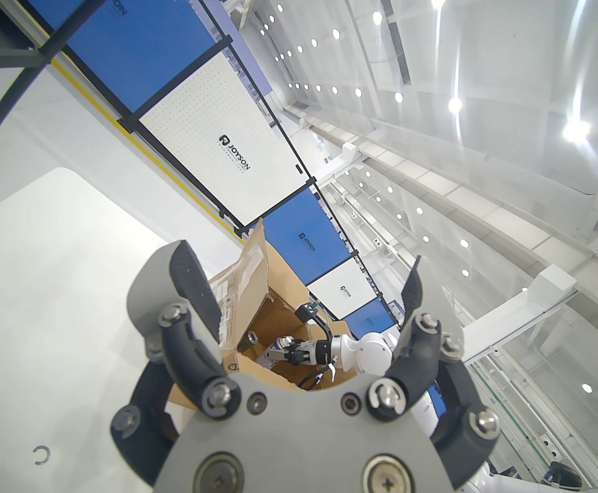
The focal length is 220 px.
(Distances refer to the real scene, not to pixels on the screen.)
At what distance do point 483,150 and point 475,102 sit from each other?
1.188 m

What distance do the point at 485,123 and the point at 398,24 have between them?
2.962 meters

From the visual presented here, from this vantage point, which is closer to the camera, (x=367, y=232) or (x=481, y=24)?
(x=481, y=24)

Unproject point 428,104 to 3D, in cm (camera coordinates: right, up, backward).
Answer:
(314.3, 365.1, -553.7)

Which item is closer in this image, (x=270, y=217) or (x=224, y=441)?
(x=224, y=441)

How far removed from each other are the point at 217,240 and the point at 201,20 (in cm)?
187.1

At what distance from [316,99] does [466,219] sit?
23.084 ft

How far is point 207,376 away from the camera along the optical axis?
2.61 inches

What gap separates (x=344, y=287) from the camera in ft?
13.155

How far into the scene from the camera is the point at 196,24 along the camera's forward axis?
1653 millimetres

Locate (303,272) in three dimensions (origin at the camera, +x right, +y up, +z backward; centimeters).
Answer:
(-3.0, -42.0, -354.0)

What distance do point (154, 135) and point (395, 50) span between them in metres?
6.090

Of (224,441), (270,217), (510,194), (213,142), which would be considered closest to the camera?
(224,441)

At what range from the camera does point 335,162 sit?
8.285 meters

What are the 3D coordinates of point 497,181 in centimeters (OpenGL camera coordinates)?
(480.4, 163.4, -536.7)

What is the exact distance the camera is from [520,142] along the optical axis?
170.53 inches

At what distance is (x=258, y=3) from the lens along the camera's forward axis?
22.370 feet

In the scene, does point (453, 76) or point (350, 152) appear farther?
point (350, 152)

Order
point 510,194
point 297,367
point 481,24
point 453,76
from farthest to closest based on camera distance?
point 510,194
point 453,76
point 481,24
point 297,367

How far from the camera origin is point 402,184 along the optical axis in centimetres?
764.2

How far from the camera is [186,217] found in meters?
2.010

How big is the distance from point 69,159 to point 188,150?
3.574ft

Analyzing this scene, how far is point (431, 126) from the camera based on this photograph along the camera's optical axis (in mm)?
5946
